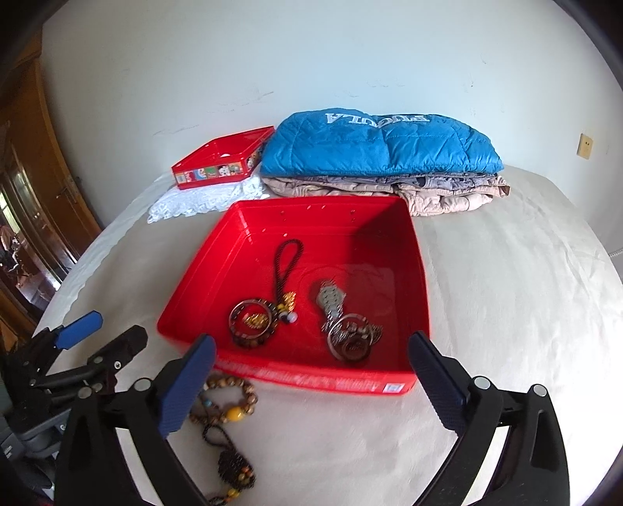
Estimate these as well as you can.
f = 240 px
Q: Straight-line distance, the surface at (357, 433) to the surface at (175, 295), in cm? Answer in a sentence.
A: In the real scene, the surface at (357, 433) and the surface at (175, 295) are separated by 22.9 cm, point to point.
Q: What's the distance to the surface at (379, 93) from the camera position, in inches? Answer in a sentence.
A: The depth of the surface at (379, 93) is 19.8 in.
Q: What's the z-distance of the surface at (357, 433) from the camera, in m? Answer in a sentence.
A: The distance from the camera to the surface at (357, 433) is 0.171 m.
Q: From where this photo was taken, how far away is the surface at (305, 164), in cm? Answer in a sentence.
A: The estimated depth of the surface at (305, 164) from the camera is 40.9 cm.
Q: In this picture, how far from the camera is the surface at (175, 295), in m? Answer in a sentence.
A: In camera coordinates, the surface at (175, 295) has a depth of 0.229 m.
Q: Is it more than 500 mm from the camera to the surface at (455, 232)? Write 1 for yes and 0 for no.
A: 0
